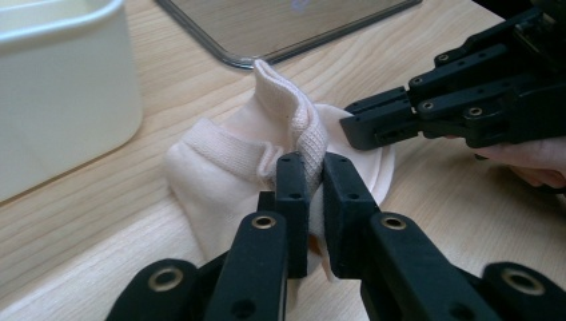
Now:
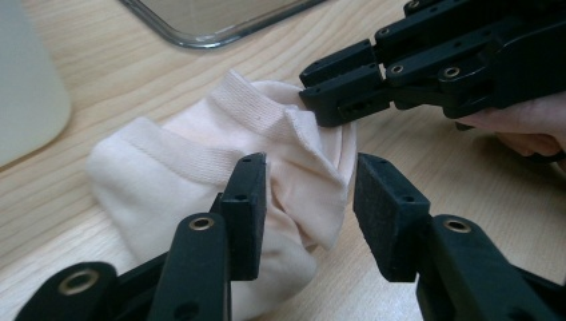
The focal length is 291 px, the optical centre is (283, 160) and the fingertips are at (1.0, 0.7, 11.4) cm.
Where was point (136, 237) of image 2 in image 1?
[201, 229]
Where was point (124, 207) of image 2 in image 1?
[191, 202]
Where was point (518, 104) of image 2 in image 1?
[530, 142]
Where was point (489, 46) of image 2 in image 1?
[507, 94]
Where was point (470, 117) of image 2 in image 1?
[488, 149]
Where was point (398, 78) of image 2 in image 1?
[428, 113]
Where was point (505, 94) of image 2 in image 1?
[518, 133]
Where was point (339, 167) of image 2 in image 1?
[377, 182]
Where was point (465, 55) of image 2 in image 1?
[487, 99]
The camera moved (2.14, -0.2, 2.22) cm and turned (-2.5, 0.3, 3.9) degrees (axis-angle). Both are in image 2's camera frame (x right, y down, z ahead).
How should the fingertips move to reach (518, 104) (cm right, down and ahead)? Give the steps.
In image 1: (530, 142)
Lens distortion: small
Corrected for the turn = (530, 142) rotated by (2.5, -0.3, -3.9) degrees = (526, 113)
Disparity in y = 113 − 104 = 9 px, too small to triangulate
Depth ≈ 11.5 cm
Right of the camera = (x − centre x) × depth / focal length = (518 − 283) × 11.5 / 291 = 9.3 cm
Down from the camera = (y − centre y) × depth / focal length = (104 − 160) × 11.5 / 291 = -2.2 cm
From the fingertips = (right, down, depth) − fingertips = (9.3, -2.2, 11.5) − (1.0, 0.7, 11.4) = (8.3, -2.9, 0.1) cm
Is that point where the fingertips would close? no
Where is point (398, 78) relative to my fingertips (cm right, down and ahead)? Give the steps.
In image 1: (428, 113)
Lens distortion: small
Corrected for the turn = (428, 113) rotated by (2.5, -0.3, -3.9) degrees = (423, 90)
Disparity in x = 423 − 398 = 25 px
Pixels from centre = 423 − 283 = 140 px
Depth = (focal length × move right − pixels from centre × move ahead) / disparity = (291 × 2.14 − 140 × 2.22) / 25 = (622.74 − 310.8) / 25 = 311.94 / 25 = 12.5 cm
Right of the camera = (x − centre x) × depth / focal length = (398 − 283) × 12.5 / 291 = 4.9 cm
Down from the camera = (y − centre y) × depth / focal length = (78 − 160) × 12.5 / 291 = -3.5 cm
From the fingertips = (right, down, depth) − fingertips = (4.9, -3.5, 12.5) − (1.0, 0.7, 11.4) = (3.9, -4.2, 1.1) cm
Is that point where the fingertips would close? no
